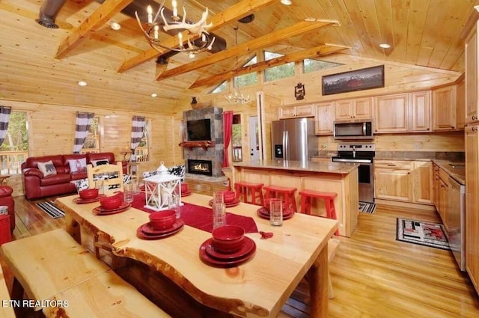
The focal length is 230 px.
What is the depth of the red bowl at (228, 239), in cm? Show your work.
Endpoints: (211, 238), (244, 238)
True size: about 16.0 cm
Size in the image = 244 - 211 = 33 px
Depth = focal length * true size / size in the image = 230 * 16.0 / 33 = 111.5 cm
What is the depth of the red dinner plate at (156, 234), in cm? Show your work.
Endpoints: (136, 232), (183, 227)
True size: about 27.7 cm
Size in the image = sqrt((183 - 136)^2 + (232 - 227)^2) = 47 px
Depth = focal length * true size / size in the image = 230 * 27.7 / 47 = 135.6 cm
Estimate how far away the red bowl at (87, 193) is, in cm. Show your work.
Endpoints: (79, 195), (98, 192)
True size: about 18.3 cm
Size in the image = sqrt((98 - 79)^2 + (195 - 192)^2) = 19 px
Depth = focal length * true size / size in the image = 230 * 18.3 / 19 = 221.5 cm
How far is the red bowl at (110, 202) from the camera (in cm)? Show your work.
Endpoints: (100, 204), (123, 200)
True size: about 18.3 cm
Size in the image = sqrt((123 - 100)^2 + (204 - 200)^2) = 23 px
Depth = focal length * true size / size in the image = 230 * 18.3 / 23 = 183.0 cm
